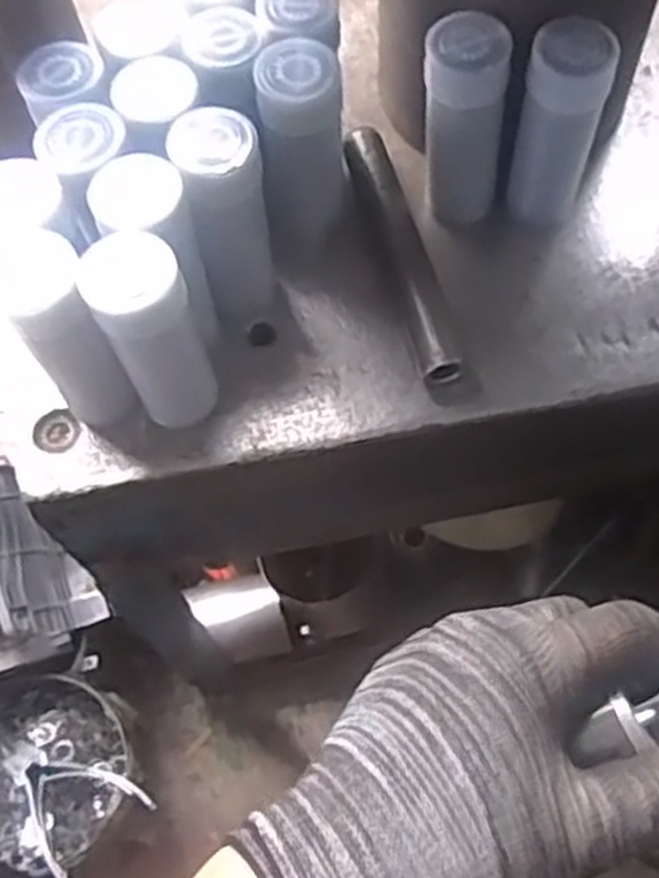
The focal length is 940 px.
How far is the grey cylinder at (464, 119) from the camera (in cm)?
42.2
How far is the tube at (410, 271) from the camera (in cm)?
45.0
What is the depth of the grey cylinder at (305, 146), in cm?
42.1
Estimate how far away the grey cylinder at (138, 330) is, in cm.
38.3
